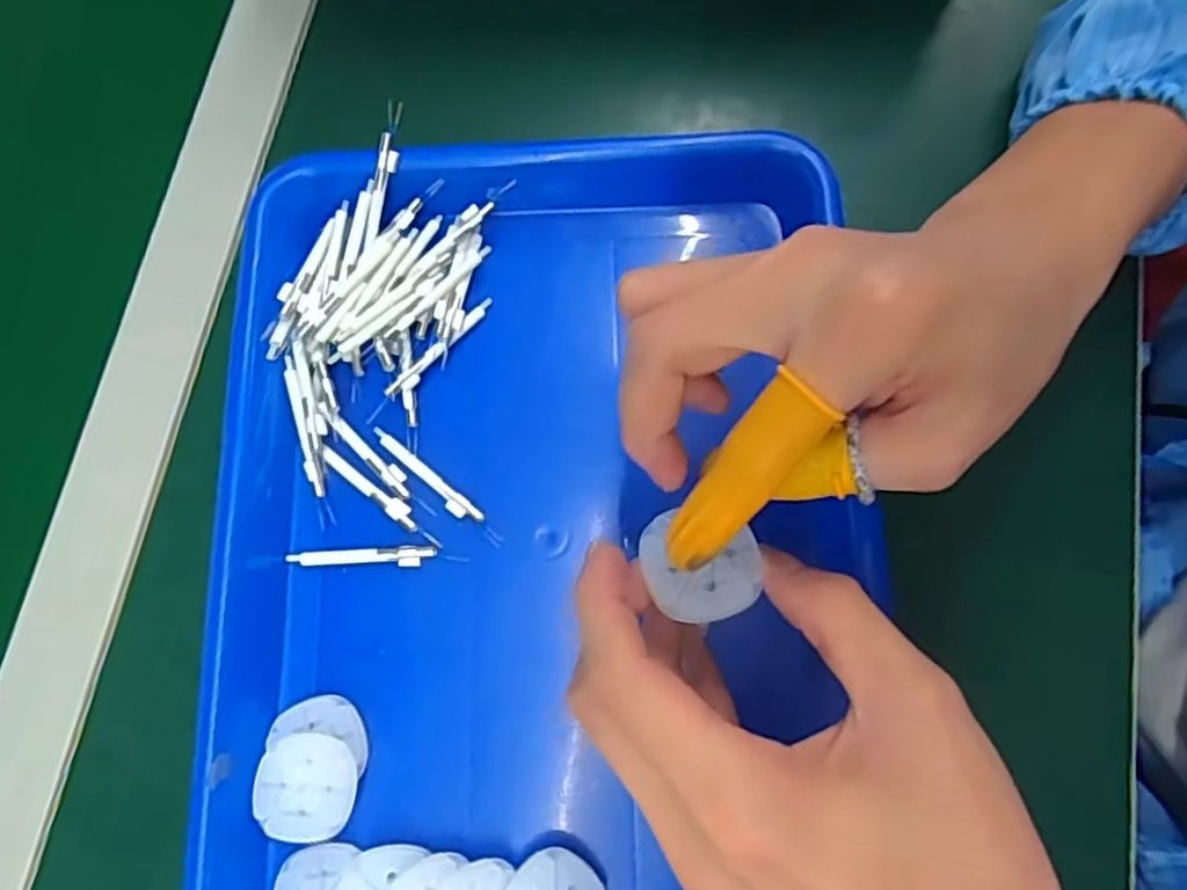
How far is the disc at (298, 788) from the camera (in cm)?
27.1
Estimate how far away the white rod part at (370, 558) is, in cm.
30.1
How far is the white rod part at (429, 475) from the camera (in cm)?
30.9
